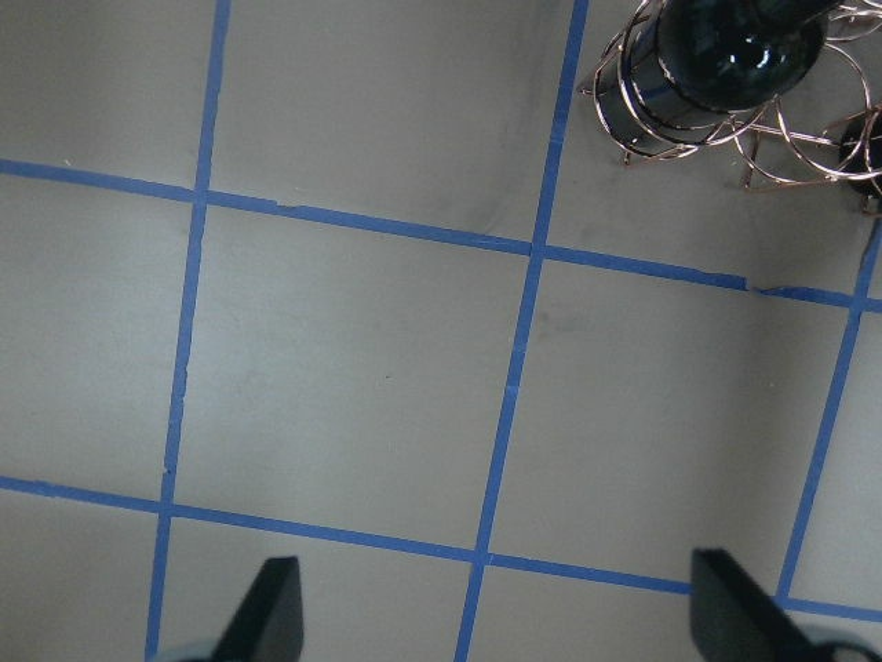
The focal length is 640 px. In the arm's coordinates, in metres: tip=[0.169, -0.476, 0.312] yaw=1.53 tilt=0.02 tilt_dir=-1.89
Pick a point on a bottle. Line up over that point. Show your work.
Bottle: pixel (706, 61)
Spot straight below the gripper: (468, 372)
Error right in the picture ≈ 0.105 m
Error up in the picture ≈ 0.166 m
Picture right, in the arm's axes = (cos(yaw), sin(yaw)) = (cos(1.53), sin(1.53)) = (0.041, 0.999)
Picture up, in the arm's axes = (-sin(yaw), cos(yaw)) = (-0.999, 0.041)
Move = error right × picture right + error up × picture up = 0.105 × (0.041, 0.999) + 0.166 × (-0.999, 0.041) = (-0.162, 0.112) m
Goal = tip + move = (0.169, -0.476) + (-0.162, 0.112) = (0.007, -0.364) m
Distance to move = √((-0.162)² + 0.112²) = 0.197 m
Lined up before moving (within 0.02 m)? 0.197 ≥ 0.02, so no
